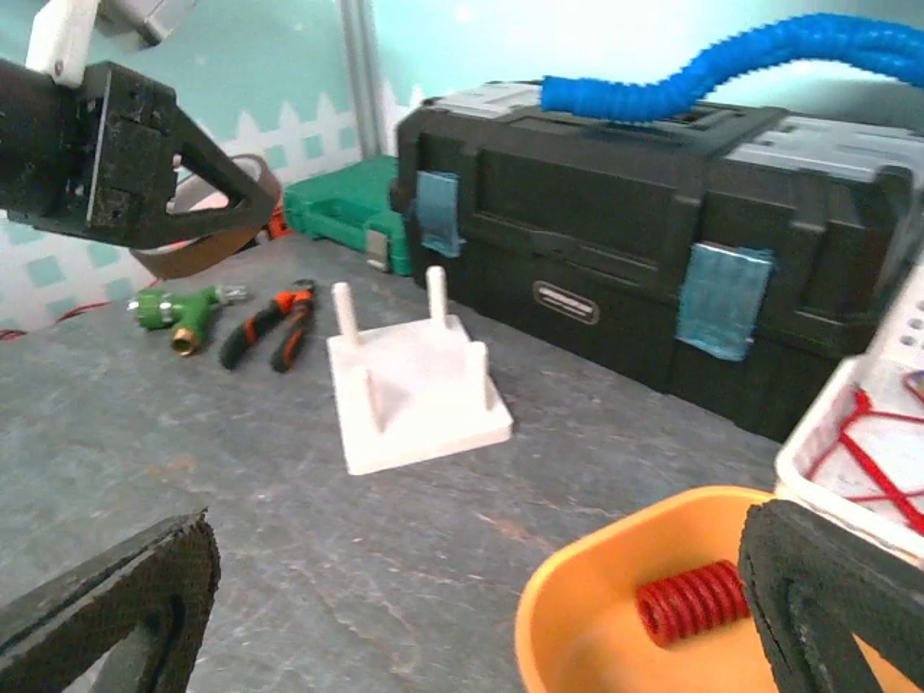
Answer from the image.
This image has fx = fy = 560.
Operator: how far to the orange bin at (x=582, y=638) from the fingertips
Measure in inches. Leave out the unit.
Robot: 8.8
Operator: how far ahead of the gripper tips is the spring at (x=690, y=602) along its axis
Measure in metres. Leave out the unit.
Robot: 0.116
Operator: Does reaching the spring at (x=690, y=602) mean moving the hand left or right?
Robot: right
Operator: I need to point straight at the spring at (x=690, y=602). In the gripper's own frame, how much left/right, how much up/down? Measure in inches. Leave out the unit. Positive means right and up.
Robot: [4.3, -6.4]
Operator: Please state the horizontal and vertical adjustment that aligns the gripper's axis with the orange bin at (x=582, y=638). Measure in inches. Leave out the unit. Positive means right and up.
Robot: [2.3, -7.2]
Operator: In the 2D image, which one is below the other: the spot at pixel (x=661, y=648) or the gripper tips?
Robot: the spot at pixel (x=661, y=648)
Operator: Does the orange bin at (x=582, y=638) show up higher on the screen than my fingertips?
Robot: no
